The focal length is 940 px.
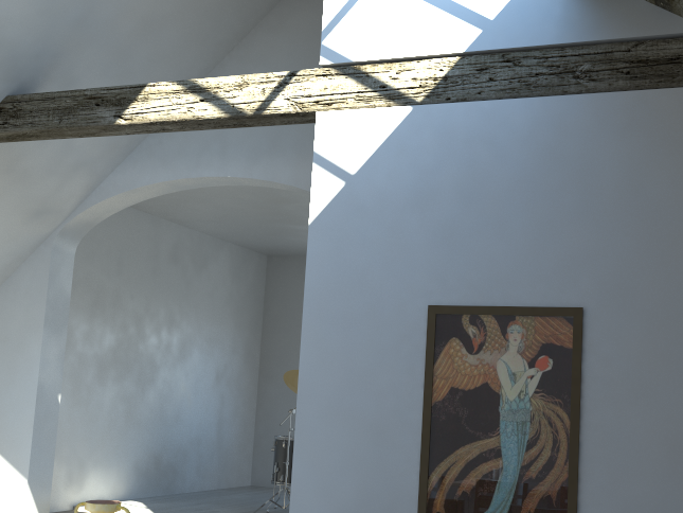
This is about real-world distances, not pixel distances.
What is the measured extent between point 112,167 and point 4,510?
261cm

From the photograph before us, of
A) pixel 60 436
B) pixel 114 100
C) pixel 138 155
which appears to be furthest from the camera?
pixel 60 436

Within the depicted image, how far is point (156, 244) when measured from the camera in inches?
396

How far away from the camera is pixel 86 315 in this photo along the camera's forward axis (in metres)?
9.02

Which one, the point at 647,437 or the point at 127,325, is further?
the point at 127,325

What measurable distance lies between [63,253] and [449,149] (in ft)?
12.3

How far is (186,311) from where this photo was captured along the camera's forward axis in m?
10.6

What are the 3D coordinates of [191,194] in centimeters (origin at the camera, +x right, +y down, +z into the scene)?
(-140, -58, 886)

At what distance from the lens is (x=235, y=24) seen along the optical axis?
657cm

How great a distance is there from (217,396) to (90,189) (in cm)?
469

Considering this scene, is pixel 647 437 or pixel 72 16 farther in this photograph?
pixel 72 16

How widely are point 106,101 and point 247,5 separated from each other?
145 centimetres

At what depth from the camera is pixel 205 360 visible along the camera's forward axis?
10.9 m

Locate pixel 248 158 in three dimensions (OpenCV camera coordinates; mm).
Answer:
(-641, -675, 6547)

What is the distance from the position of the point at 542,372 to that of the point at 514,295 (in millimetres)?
383

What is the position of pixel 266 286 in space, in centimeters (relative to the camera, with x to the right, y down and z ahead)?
(-97, 39, 1223)

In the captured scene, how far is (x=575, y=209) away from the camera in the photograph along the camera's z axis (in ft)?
14.1

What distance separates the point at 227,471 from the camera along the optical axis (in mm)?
11322

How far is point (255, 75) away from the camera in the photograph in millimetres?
5126

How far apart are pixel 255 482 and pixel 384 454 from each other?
7.71m

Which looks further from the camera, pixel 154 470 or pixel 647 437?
pixel 154 470

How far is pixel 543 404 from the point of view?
4186 mm

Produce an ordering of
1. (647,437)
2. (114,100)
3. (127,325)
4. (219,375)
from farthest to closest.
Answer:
(219,375) > (127,325) > (114,100) > (647,437)
